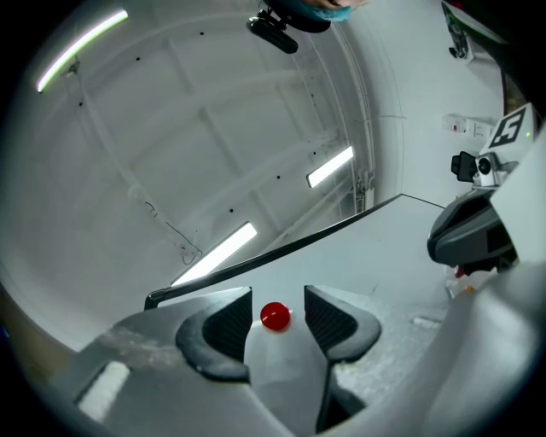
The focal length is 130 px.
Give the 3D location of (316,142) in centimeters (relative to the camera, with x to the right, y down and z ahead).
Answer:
(85.1, -172.1, 250.4)

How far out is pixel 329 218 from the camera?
325.7cm

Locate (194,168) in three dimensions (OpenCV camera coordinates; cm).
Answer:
(-124.8, -79.4, 165.7)

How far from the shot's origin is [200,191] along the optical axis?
1801 millimetres

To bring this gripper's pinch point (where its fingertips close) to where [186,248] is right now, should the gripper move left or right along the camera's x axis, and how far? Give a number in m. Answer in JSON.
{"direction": "left", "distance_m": 1.088}

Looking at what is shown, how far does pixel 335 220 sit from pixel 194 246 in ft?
11.052

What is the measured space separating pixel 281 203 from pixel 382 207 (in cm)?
216.6

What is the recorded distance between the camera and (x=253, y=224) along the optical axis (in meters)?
2.390

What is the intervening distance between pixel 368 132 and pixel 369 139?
0.154 metres

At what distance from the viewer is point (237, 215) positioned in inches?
86.16

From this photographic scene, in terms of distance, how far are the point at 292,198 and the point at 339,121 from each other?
2.430m

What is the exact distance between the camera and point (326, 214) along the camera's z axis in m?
3.134

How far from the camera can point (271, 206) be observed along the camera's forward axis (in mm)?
2464

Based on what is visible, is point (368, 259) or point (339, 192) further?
point (339, 192)

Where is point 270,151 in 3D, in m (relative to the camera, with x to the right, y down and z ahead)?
(-0.129, -1.254, 2.137)

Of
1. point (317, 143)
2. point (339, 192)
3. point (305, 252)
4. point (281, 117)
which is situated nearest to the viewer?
point (305, 252)

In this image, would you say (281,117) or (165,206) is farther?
(281,117)

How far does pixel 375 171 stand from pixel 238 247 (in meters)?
3.574

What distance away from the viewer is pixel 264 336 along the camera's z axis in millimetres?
99

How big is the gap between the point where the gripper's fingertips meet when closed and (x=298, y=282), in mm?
60

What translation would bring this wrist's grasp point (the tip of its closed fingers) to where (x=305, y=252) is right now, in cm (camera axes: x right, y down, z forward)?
(4.2, 0.0, 10.6)

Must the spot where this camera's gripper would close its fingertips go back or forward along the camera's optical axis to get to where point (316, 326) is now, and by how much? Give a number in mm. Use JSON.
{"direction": "back", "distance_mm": 32}

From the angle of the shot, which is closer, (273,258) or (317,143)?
(273,258)

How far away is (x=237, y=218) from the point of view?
7.217ft

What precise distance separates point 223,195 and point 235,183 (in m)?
0.290

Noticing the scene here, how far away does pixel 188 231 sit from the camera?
72.21 inches

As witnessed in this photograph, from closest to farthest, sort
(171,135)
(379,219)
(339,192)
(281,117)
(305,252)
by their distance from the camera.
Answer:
(305,252), (379,219), (171,135), (281,117), (339,192)
